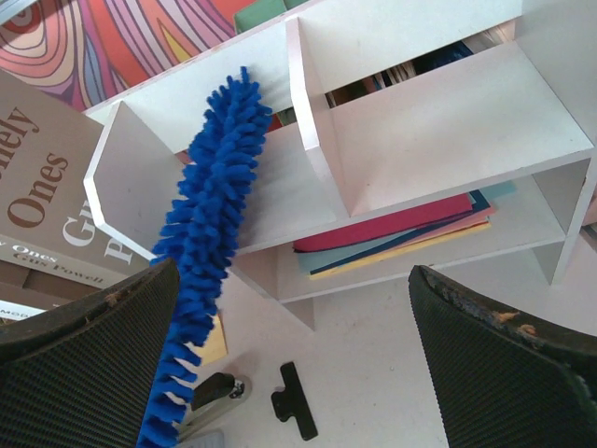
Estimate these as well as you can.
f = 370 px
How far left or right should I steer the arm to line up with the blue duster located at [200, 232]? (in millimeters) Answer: left by 72 millimeters
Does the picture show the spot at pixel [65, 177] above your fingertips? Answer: yes
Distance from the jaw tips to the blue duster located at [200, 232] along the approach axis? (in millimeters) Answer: 90 millimeters
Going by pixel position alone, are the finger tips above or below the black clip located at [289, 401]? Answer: above
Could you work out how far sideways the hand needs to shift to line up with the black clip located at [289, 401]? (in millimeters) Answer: left by 10 millimeters
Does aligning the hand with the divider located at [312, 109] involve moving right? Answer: yes
